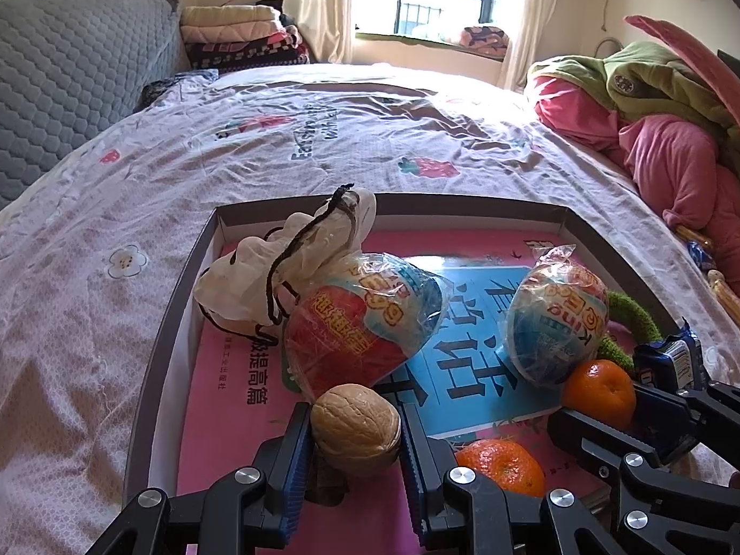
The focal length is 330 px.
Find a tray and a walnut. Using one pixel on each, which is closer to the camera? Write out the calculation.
Tray: at (160, 367), depth ≈ 12.7 cm
Walnut: at (356, 427), depth ≈ 9.8 cm
Compare the depths: 9.8 < 12.7
Answer: walnut
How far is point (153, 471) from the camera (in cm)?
10.1
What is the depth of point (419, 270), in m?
0.138
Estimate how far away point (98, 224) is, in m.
0.230
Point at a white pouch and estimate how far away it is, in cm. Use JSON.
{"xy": [283, 276], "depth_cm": 12.9}
